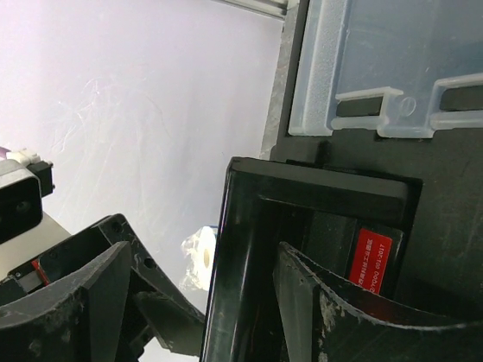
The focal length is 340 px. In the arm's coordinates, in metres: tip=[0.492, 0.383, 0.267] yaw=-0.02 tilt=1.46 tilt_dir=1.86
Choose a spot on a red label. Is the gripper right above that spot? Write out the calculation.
Red label: at (372, 256)
Where the gripper would land: (282, 255)
Gap right in the image ≈ 0.052 m
Gap up in the image ≈ -0.012 m
Image right, in the arm's axes = (cos(yaw), sin(yaw)) = (cos(-0.02), sin(-0.02)) = (1.000, -0.020)
Image up, in the arm's axes = (-sin(yaw), cos(yaw)) = (0.020, 1.000)
Move = gap right · image right + gap up · image up = 0.052 · (1.000, -0.020) + (-0.012) · (0.020, 1.000) = (0.052, -0.013) m
Target = tip + move = (0.492, 0.383) + (0.052, -0.013) = (0.544, 0.370) m
Distance to move = √(0.052² + (-0.013)²) = 0.054 m
Lined up (within 0.02 m)? 0.054 ≥ 0.02, so no
